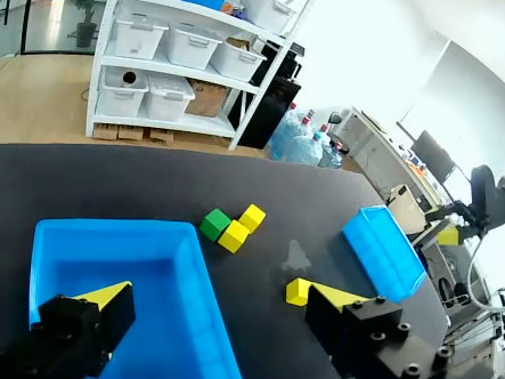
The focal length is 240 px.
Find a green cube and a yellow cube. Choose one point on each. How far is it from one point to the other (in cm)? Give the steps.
Green cube: at (214, 223), depth ≈ 33.7 cm
Yellow cube: at (235, 234), depth ≈ 33.5 cm
Difference across the image ≈ 3.3 cm
Depth difference = 33.7 - 33.5 = 0.2 cm
Straight-line distance = √(difference across the image² + depth difference²) = √(3.3² + 0.2²) = 3.3 cm
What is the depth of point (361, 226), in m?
0.454
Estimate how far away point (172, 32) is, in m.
1.150
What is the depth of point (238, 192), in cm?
44.5
